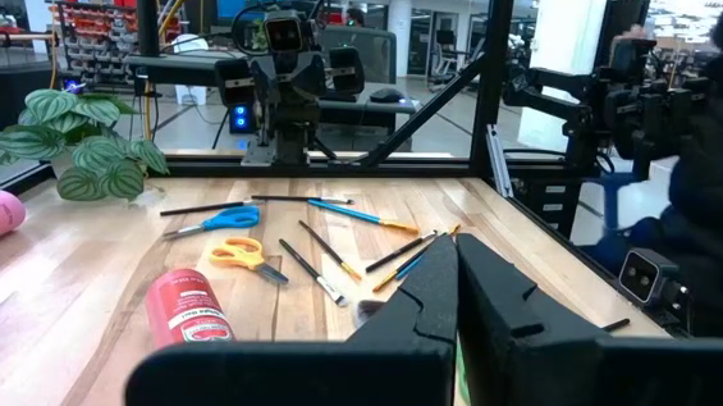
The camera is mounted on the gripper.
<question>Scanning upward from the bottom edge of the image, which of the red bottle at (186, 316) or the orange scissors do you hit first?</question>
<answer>the red bottle</answer>
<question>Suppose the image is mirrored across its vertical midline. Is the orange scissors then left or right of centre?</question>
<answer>right</answer>
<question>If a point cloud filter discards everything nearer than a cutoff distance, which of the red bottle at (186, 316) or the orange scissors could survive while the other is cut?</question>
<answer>the orange scissors</answer>
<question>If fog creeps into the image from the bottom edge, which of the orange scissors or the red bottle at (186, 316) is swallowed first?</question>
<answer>the red bottle</answer>
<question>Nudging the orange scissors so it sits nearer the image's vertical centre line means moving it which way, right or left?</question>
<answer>right</answer>
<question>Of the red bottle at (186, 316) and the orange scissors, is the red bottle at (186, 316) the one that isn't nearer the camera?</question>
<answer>no</answer>
